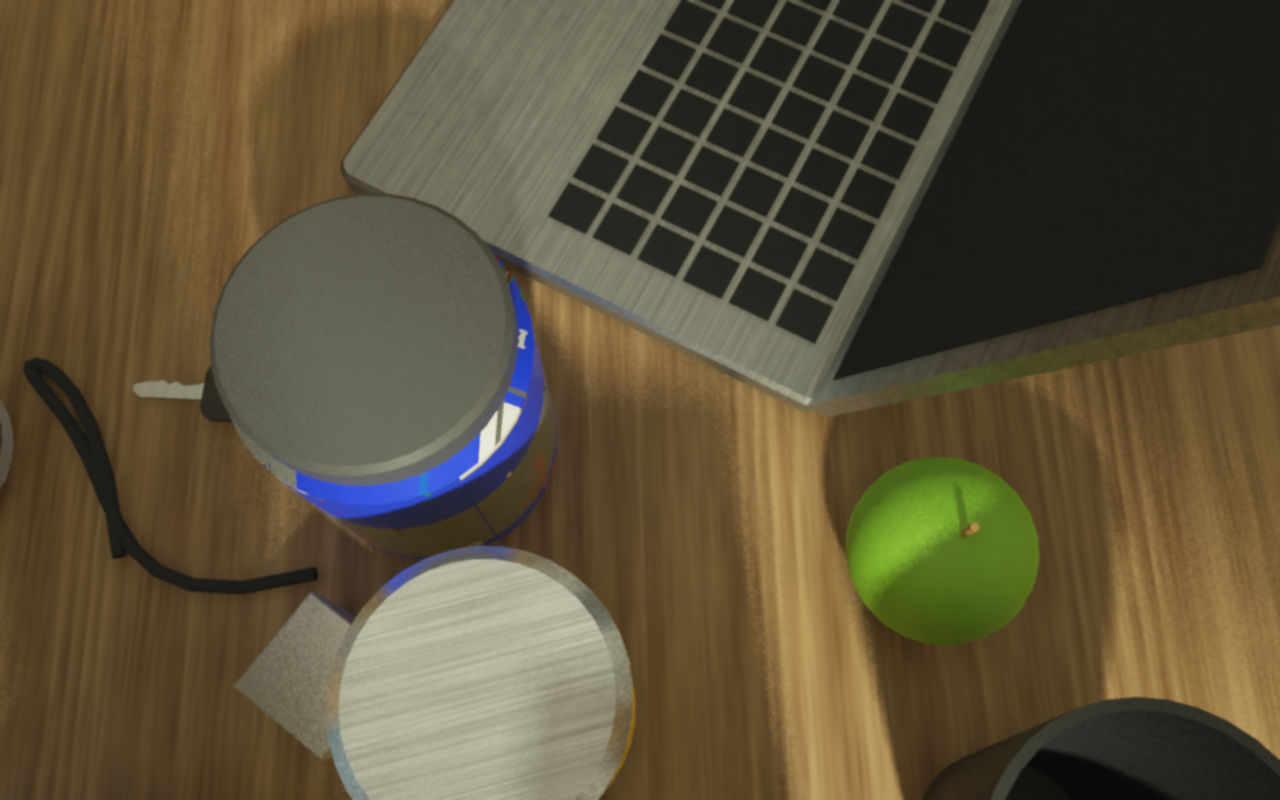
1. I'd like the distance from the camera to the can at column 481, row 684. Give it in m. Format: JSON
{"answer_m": 0.253}
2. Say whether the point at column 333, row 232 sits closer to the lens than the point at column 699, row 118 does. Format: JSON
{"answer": true}
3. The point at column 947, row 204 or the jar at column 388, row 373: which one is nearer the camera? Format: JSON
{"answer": "jar at column 388, row 373"}
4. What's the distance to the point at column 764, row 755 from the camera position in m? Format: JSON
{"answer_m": 0.353}
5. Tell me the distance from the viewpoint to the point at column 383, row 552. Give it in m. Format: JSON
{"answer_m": 0.374}
